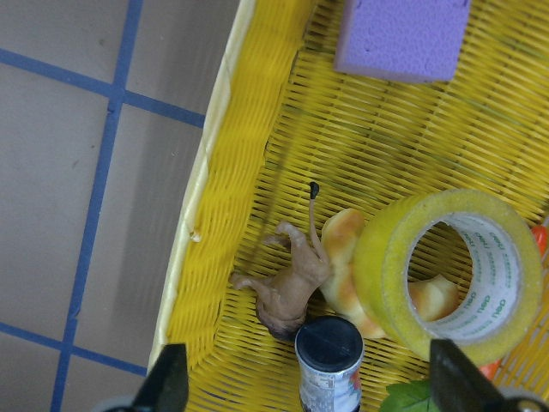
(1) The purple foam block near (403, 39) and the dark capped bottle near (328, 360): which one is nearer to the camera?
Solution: The purple foam block.
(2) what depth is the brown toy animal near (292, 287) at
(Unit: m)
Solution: 0.284 metres.
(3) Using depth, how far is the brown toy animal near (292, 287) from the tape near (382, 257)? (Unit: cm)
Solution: 7.0 centimetres.
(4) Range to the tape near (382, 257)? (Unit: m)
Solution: 0.248 metres.
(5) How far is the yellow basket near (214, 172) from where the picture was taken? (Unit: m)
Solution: 0.249 metres.
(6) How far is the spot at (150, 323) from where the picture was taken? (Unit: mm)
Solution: 358 millimetres.
